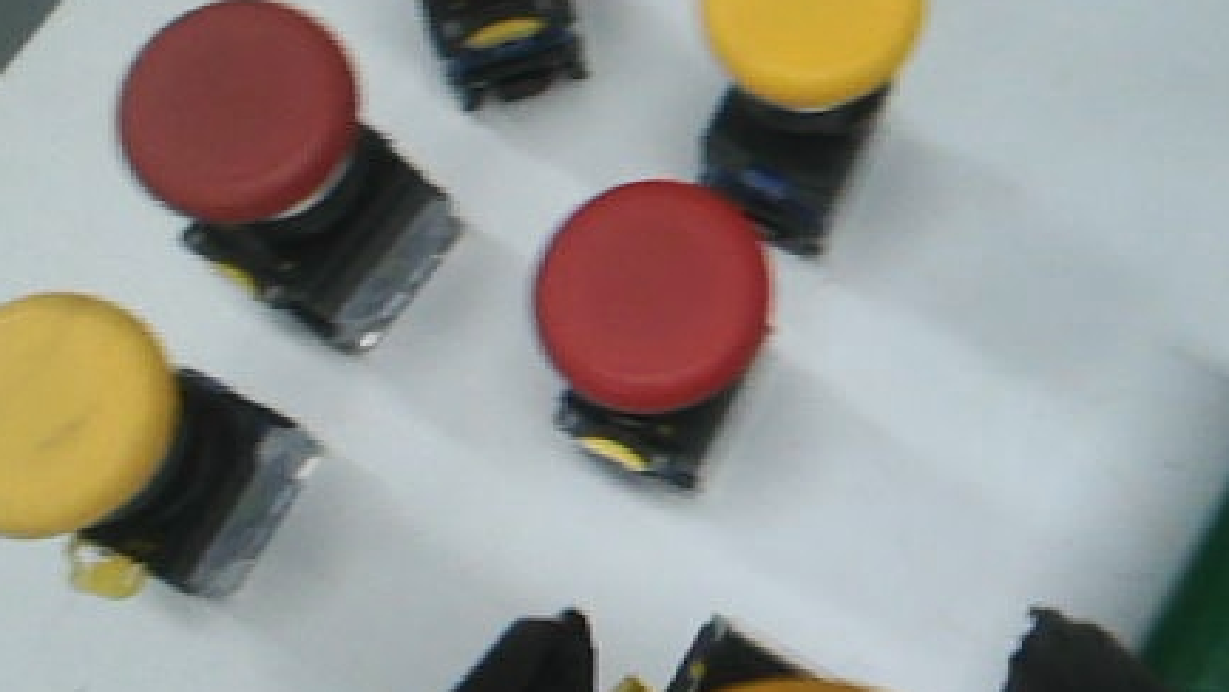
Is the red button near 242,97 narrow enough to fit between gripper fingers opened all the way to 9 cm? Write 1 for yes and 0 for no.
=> 1
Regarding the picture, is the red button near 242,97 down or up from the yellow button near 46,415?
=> up
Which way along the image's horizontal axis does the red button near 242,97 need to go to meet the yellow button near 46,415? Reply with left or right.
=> left
